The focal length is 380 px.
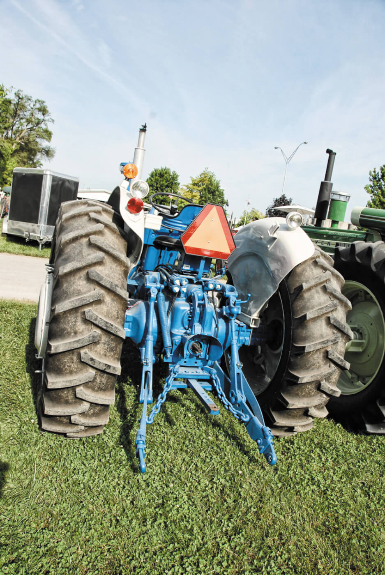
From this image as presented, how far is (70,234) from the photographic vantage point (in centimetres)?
248

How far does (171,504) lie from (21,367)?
1.99 metres

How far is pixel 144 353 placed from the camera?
2672 millimetres

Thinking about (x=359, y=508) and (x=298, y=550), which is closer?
(x=298, y=550)

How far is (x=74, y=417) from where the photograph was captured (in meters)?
2.32

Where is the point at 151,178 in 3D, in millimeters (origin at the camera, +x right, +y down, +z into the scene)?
(-5150, -13673, 47781)

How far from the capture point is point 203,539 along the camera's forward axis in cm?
204

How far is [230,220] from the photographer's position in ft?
14.1

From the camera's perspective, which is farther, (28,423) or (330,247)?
(330,247)

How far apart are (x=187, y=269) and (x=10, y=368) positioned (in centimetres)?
183

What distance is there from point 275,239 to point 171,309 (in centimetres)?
99

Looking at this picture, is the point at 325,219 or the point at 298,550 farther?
the point at 325,219

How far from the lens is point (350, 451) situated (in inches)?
125

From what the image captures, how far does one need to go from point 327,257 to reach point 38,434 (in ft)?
8.53

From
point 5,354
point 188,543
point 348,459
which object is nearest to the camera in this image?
point 188,543

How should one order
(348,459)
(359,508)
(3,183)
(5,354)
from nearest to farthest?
(359,508)
(348,459)
(5,354)
(3,183)

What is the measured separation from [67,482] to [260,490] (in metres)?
1.21

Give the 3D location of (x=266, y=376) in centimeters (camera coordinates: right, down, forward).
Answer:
(65, 79, 338)

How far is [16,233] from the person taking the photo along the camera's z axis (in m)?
11.9

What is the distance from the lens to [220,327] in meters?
2.92

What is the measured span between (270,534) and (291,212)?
2072 mm

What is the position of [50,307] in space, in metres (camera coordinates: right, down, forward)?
(-1.02, 0.15, 2.74)

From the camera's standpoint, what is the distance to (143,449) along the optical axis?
2.20 metres
